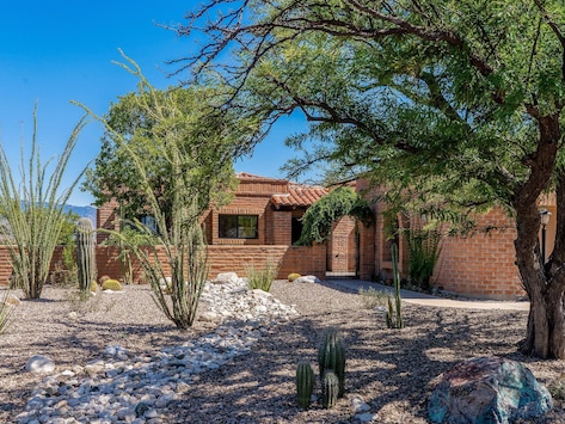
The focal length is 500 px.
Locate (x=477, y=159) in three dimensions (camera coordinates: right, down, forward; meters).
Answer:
(2.01, -0.54, 5.02)

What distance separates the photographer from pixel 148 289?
1245 cm

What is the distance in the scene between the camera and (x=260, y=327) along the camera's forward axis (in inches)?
331

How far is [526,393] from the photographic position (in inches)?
160

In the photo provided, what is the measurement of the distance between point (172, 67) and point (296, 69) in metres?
1.89

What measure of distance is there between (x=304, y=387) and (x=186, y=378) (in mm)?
1775

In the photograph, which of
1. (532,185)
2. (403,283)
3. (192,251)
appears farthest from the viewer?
(403,283)

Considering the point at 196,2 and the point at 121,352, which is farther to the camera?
the point at 121,352

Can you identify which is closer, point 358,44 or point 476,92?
point 476,92

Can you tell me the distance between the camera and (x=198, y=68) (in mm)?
4407

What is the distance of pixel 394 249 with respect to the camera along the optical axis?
27.8 feet

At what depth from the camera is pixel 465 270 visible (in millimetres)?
12476

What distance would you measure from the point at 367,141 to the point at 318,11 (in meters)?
1.61

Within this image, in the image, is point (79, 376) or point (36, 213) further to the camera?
point (36, 213)

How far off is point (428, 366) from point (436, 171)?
2312 mm

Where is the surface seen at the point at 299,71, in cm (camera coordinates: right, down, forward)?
(20, -168, 589)

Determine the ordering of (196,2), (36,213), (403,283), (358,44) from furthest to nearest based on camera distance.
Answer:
(403,283) > (36,213) > (358,44) > (196,2)

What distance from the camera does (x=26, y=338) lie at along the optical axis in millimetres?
7062

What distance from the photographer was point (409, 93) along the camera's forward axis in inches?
224

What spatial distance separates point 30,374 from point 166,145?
12.7 feet

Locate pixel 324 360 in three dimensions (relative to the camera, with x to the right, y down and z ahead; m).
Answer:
(0.42, 1.47, 4.91)

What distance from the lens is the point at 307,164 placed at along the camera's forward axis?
667 centimetres

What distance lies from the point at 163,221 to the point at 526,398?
575cm
